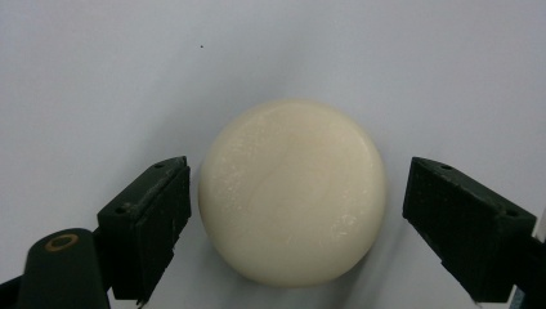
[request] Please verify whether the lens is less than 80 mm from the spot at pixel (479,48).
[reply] nope
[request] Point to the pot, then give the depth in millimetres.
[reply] I can't answer that: there isn't a pot in the photo.
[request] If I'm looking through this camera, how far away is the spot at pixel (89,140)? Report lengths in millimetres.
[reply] 136 mm
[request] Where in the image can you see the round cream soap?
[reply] (292,192)
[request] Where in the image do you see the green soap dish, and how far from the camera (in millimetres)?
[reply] I can't see the green soap dish here.
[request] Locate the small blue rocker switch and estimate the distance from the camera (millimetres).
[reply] There isn't a small blue rocker switch in this view.
